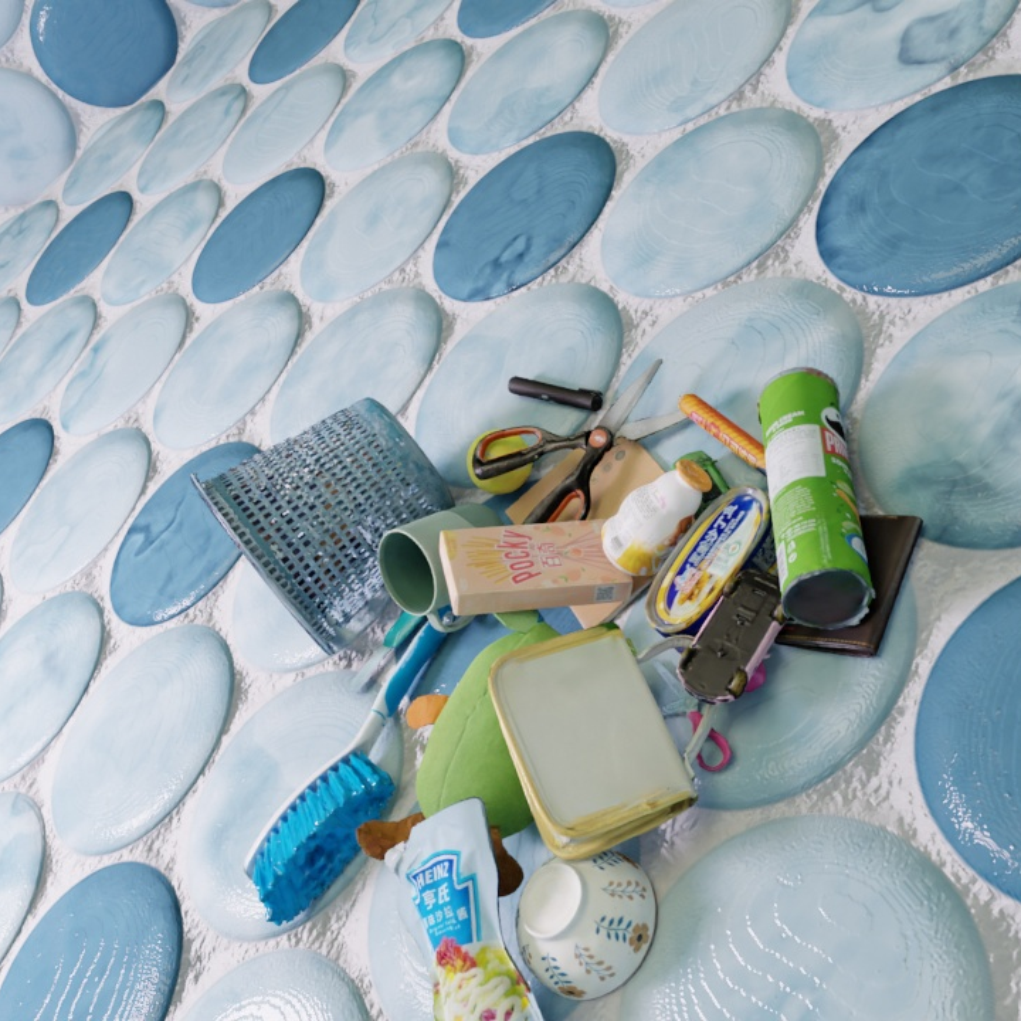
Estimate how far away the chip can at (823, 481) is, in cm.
104.2
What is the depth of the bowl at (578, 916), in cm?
97.1
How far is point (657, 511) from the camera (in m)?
1.081
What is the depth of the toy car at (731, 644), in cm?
101.3
